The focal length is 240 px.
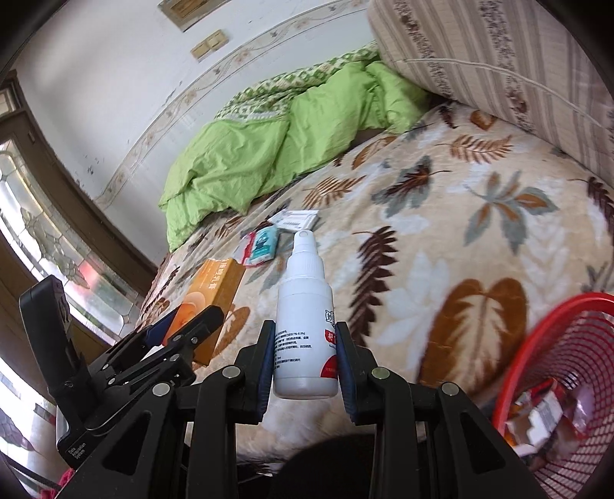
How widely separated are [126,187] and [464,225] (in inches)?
57.86

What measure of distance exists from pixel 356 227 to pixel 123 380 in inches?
14.28

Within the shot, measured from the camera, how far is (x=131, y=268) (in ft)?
3.549

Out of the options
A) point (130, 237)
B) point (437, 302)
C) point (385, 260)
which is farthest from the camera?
point (130, 237)

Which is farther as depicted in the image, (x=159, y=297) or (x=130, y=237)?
(x=130, y=237)

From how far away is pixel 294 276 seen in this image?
123 mm

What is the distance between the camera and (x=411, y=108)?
49.5cm

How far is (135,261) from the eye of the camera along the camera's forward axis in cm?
112.5

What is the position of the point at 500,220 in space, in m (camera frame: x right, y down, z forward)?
(0.241, -0.055, 0.209)

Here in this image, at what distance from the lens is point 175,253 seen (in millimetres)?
881

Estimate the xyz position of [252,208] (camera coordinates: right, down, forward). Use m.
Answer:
(-0.162, -0.181, 0.732)

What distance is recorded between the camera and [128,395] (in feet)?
0.292

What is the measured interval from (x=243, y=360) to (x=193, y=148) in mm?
917

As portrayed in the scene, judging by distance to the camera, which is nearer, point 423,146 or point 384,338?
point 384,338

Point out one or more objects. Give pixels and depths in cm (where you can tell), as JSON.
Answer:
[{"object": "red mesh basket", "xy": [567, 345]}, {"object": "white spray bottle", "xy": [306, 326], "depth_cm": 10.2}]

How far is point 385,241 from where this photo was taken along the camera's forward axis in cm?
30.8

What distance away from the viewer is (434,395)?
0.065m

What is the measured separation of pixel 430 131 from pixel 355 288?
466 mm
